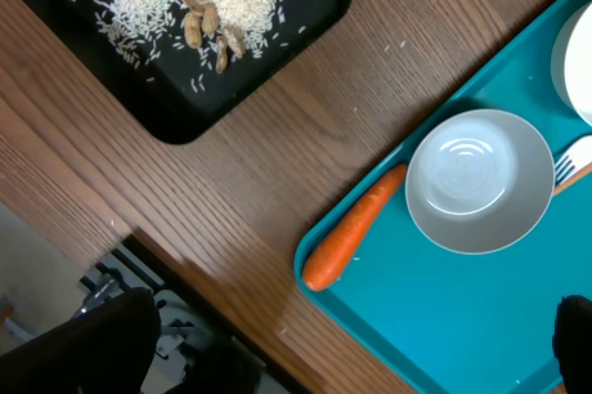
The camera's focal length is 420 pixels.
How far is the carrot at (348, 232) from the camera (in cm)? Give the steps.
Actual span ≈ 12.7 cm
Opposite edges: (310, 287), (395, 168)
Span in pixels = √((395 - 310)² + (287 - 168)²) = 146 px
Depth = focal length · actual span / span in pixels = 420 · 12.7 / 146 = 36.5 cm
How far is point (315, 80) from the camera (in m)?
0.348
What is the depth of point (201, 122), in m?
0.349
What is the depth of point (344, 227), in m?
0.363
